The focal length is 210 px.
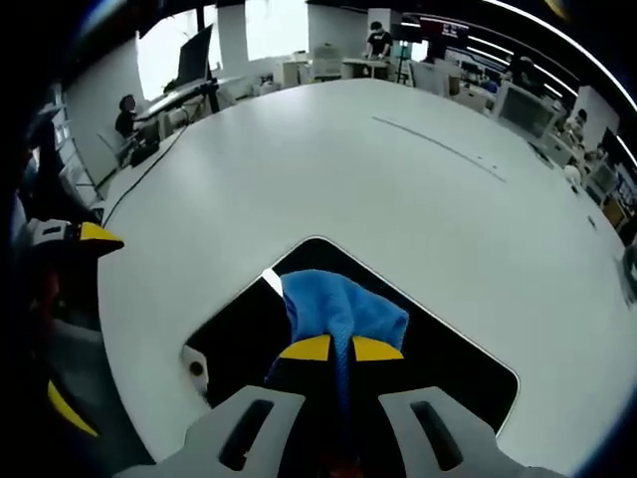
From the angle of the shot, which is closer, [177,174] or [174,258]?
[174,258]

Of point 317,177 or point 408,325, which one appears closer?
point 408,325

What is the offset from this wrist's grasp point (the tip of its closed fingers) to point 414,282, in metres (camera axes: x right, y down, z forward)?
(0.056, -0.024, 0.032)

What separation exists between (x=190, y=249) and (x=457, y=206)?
0.987ft

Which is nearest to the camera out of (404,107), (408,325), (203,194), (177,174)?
(408,325)

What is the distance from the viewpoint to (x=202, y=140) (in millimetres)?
354

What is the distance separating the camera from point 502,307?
0.139 metres

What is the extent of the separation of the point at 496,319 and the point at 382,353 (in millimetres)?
131

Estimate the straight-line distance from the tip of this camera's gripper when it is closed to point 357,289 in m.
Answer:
0.027

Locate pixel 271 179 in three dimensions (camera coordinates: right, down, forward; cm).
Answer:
(-7.4, -7.9, 24.4)

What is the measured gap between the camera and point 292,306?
12.6cm

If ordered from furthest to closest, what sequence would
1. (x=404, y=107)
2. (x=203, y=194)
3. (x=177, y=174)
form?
(x=404, y=107) → (x=177, y=174) → (x=203, y=194)

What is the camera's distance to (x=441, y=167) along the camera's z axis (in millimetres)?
269

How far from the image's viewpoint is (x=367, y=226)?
19.6cm

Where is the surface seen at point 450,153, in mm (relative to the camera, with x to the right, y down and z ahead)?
(210, -159, 304)

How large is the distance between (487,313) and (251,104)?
2.408 ft

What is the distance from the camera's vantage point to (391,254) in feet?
0.581

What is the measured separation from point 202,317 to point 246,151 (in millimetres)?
262

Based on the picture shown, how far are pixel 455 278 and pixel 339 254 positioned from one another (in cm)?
10.5

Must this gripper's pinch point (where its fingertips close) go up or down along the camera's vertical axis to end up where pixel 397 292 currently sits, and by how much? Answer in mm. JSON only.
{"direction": "up", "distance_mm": 19}

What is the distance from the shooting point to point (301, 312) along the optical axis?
121 mm

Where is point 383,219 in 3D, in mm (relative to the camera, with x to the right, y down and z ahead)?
(51, -24, 202)

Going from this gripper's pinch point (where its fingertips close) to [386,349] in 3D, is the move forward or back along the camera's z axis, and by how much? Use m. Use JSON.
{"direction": "back", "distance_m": 0.037}

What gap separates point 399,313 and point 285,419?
9.4 cm

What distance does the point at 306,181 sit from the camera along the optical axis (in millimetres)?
240

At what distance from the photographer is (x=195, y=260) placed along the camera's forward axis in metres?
0.172

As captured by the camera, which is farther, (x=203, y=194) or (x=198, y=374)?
(x=203, y=194)
